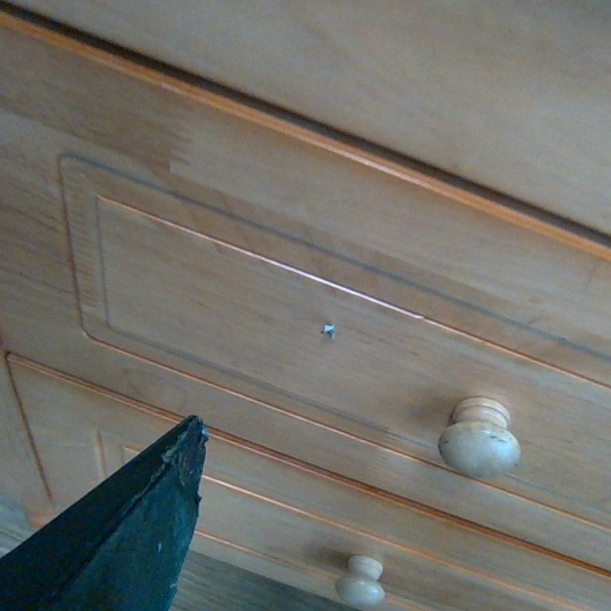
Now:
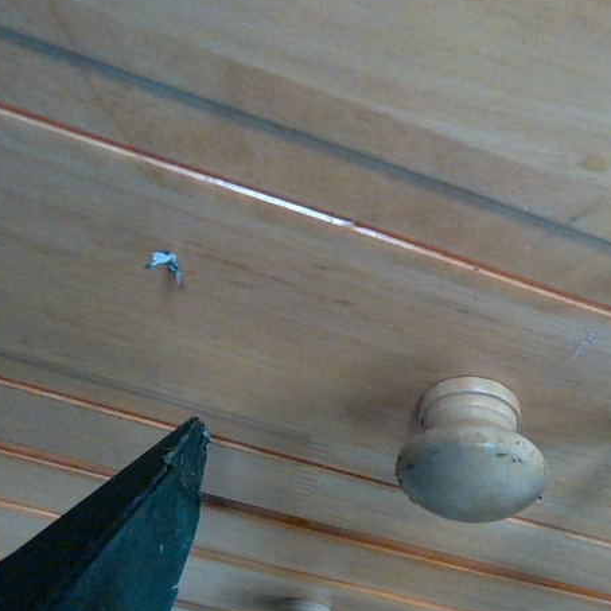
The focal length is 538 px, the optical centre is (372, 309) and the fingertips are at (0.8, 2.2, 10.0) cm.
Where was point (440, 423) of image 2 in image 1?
[463, 420]
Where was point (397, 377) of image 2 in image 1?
[442, 395]
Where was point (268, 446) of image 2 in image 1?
[361, 434]
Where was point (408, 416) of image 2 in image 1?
[446, 418]
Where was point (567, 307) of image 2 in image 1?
[530, 363]
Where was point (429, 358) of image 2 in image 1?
[460, 386]
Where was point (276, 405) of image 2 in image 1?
[371, 408]
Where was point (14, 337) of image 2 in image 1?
[230, 360]
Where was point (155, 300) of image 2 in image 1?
[316, 346]
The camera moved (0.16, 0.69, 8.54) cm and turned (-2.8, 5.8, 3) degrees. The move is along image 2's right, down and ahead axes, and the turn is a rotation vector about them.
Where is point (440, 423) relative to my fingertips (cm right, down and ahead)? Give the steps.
Match in image 1: (463, 420)
Lens distortion: small
With the camera's turn undone = (463, 420) rotated by (2.8, -5.8, -3) degrees = (412, 388)
Disparity in y = 388 − 423 = -35 px
Pixels from centre = 388 − 309 = 79 px
Depth = (focal length × move down − pixels from centre × move ahead) / disparity = (538 × 0.69 − 79 × 8.54) / (-35) = (371.22 − 674.66) / (-35) = -303.44 / (-35) = 8.7 cm
Right of the camera = (x − centre x) × depth / focal length = (440 − 372) × 8.7 / 538 = 1.1 cm
Down from the camera = (y − centre y) × depth / focal length = (423 − 309) × 8.7 / 538 = 1.8 cm
Offset = (right, down, depth) − fingertips = (1.1, 1.8, 8.7) − (0.8, 2.2, 10.0) = (0.3, -0.4, -1.3) cm
Is that point where the fingertips would close? maybe
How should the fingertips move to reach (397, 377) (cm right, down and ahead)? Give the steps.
Match in image 1: (442, 395)
Lens distortion: small, but there's too little parallax to triangulate reliably
Depth ≈ 9.8 cm
Right of the camera = (x − centre x) × depth / focal length = (397 − 372) × 9.8 / 538 = 0.5 cm
Down from the camera = (y − centre y) × depth / focal length = (377 − 309) × 9.8 / 538 = 1.2 cm
Offset = (right, down, depth) − fingertips = (0.5, 1.2, 9.8) − (0.8, 2.2, 10.0) = (-0.3, -1.0, -0.2) cm
Is that point where the fingertips would close? yes
